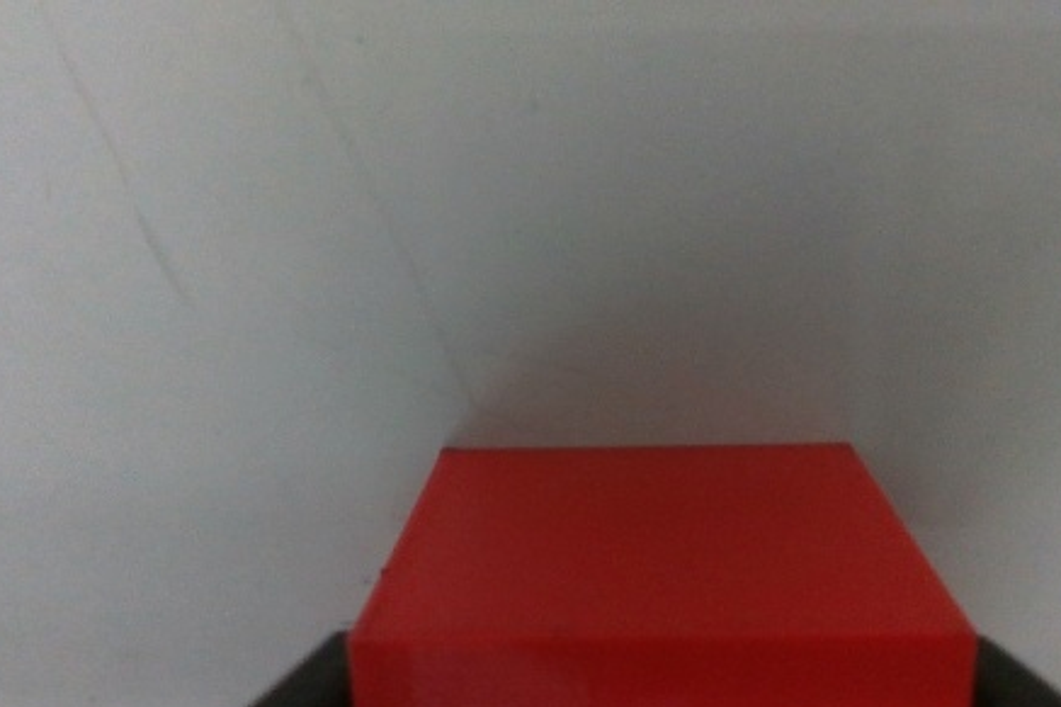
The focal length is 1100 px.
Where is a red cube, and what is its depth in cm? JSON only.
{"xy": [666, 640], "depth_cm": 9.0}
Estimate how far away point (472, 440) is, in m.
0.135
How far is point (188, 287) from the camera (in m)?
0.128
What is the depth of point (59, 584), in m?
0.141
